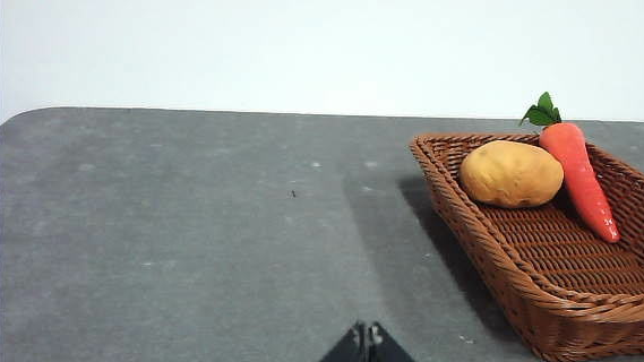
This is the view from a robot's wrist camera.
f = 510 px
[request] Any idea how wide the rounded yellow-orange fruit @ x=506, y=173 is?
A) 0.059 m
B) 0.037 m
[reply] A
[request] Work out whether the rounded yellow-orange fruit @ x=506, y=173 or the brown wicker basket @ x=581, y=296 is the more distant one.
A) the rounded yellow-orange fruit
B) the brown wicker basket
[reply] A
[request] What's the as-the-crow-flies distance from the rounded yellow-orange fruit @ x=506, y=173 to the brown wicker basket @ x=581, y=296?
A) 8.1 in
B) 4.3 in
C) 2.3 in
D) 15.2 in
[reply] A
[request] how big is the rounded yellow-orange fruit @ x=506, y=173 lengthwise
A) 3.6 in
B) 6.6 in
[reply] A
